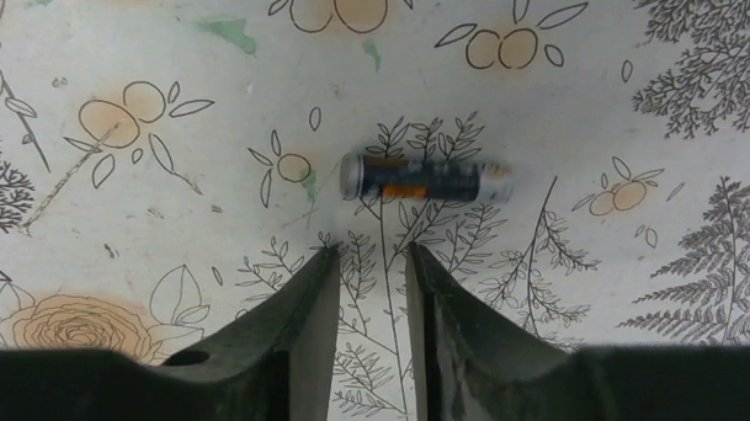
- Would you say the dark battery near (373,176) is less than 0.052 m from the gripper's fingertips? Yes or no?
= Yes
